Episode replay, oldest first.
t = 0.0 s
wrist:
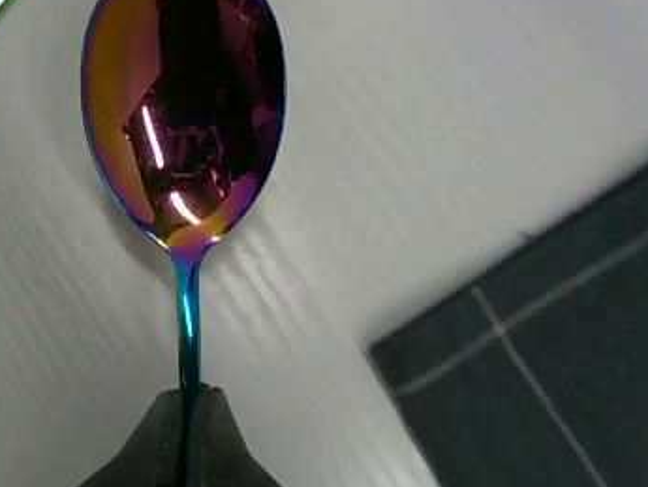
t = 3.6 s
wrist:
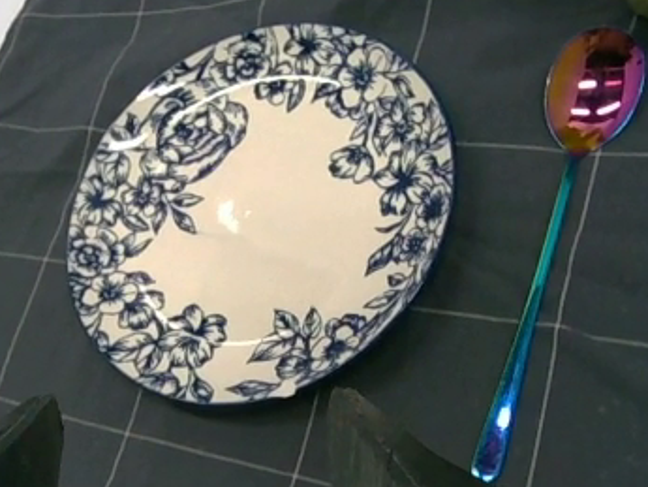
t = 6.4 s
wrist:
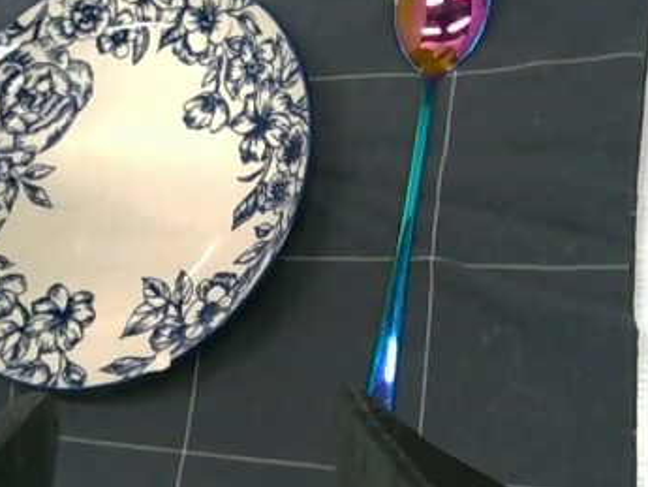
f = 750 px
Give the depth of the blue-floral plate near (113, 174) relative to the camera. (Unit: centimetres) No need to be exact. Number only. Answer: 36
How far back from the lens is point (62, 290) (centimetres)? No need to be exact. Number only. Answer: 34
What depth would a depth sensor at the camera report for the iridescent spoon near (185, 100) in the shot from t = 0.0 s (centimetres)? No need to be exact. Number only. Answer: 14
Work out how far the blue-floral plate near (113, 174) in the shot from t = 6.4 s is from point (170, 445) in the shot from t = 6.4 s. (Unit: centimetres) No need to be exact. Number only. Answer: 13
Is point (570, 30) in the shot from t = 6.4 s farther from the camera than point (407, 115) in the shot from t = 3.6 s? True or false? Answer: False
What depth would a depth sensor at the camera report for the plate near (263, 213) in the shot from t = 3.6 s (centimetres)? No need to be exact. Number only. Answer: 39
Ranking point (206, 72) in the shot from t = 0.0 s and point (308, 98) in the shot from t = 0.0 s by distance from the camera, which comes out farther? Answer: point (308, 98) in the shot from t = 0.0 s
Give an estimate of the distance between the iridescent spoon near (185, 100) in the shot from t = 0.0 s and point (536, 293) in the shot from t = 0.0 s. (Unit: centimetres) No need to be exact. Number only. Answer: 9
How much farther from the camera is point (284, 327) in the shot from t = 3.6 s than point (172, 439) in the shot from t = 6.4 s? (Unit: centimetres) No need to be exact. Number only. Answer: 5
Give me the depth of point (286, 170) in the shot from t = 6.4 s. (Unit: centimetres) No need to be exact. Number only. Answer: 32
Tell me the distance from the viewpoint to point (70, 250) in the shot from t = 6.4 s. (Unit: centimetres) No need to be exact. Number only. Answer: 35
